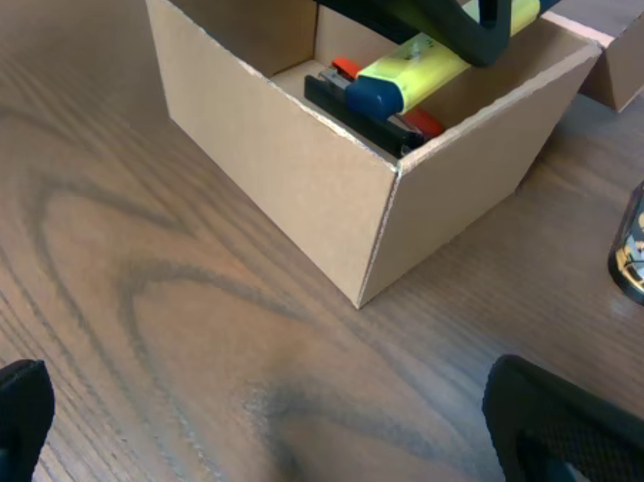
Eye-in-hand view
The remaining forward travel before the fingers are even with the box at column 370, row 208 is 9.5 cm.
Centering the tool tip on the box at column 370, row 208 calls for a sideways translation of 4.1 cm right.
